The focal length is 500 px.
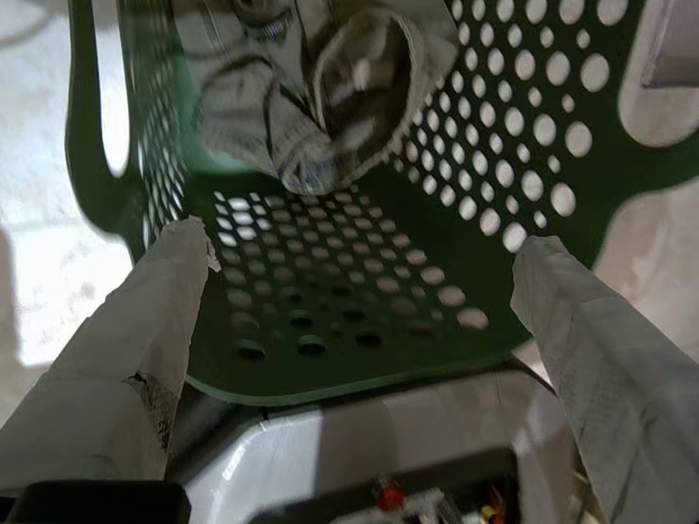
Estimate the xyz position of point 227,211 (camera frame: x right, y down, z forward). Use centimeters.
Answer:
(-11.6, -4.8, 46.4)

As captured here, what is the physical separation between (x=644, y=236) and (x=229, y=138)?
2.476 ft

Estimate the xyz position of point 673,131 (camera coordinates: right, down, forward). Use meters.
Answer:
(0.506, -0.205, 0.808)

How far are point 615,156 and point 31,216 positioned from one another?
1.722 ft

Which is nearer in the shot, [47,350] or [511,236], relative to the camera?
[511,236]

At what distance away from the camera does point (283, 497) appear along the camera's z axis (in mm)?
383

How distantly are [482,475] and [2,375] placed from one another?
533 millimetres

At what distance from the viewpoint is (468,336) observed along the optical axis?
1.069ft

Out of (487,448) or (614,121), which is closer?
(614,121)

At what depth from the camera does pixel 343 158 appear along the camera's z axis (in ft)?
1.44

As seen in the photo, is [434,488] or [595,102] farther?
[434,488]

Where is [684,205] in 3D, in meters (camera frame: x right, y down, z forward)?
(0.578, -0.099, 0.893)

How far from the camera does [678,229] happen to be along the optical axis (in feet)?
2.99

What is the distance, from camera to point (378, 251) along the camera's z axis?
0.42 meters

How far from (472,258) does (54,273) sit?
0.44 m

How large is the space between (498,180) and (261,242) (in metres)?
0.20

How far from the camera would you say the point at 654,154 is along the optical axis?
25.2 centimetres

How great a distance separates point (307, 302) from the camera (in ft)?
1.17

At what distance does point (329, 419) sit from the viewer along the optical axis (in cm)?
36.6

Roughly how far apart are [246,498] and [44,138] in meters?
0.39

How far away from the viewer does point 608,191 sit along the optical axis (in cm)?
27.8
